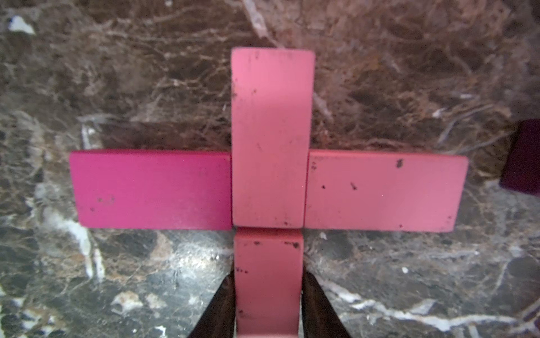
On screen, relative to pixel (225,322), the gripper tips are higher.
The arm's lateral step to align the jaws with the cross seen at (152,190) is 1.8 inches left.
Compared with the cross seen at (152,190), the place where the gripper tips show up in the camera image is lower.
